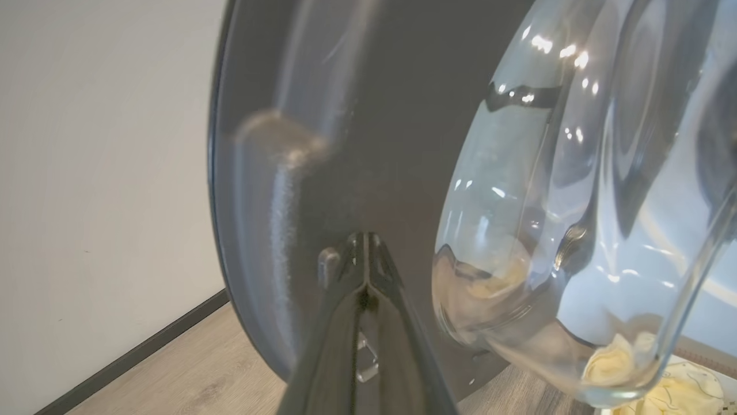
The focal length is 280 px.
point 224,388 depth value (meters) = 0.576
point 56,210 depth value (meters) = 0.406
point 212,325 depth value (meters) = 0.690
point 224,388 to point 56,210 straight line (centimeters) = 45.2
